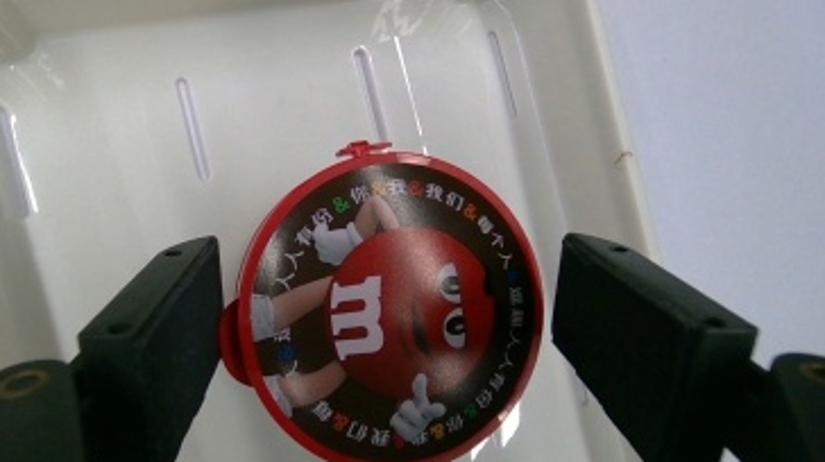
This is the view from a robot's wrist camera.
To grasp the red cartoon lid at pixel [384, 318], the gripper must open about 5 cm.
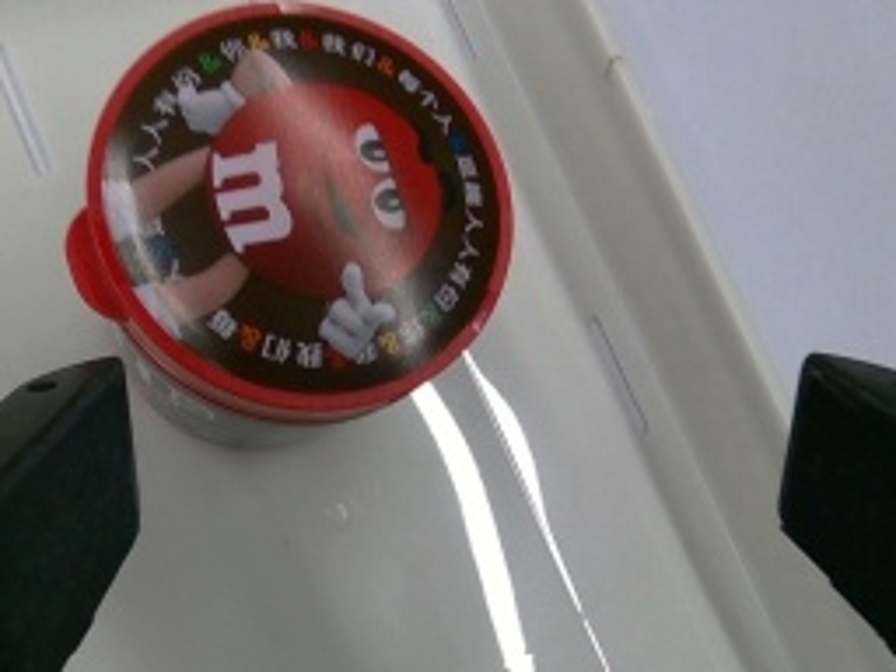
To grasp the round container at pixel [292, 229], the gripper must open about 6 cm.
